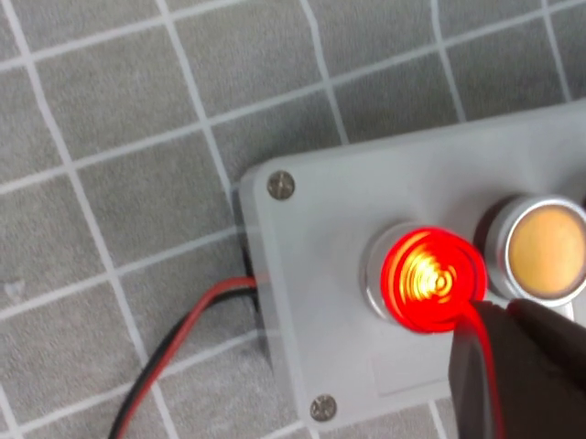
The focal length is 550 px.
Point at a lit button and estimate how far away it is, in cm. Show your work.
Position in the image: (430, 279)
Opposite edges: (394, 317), (466, 241)
Apparent size = sqrt((466 - 394)^2 + (317 - 241)^2) = 105 px
Actual size ≈ 2.4 cm
Distance = focal length * actual size / apparent size = 550 * 2.4 / 105 = 12.6 cm
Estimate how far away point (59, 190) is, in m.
0.191
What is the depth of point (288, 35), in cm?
20.3
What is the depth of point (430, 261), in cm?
12.8
